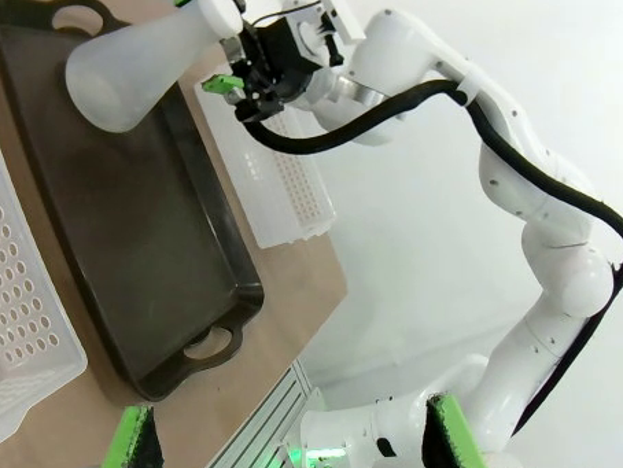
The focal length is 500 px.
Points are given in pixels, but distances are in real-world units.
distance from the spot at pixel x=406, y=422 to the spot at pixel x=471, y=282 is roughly 95.5 centimeters
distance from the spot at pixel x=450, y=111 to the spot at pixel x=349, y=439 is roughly 112.8 centimeters
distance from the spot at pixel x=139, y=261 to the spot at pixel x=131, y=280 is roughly 2.6 centimeters
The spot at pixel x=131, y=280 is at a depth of 43.7 centimeters.
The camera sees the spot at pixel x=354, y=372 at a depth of 189.3 centimeters.
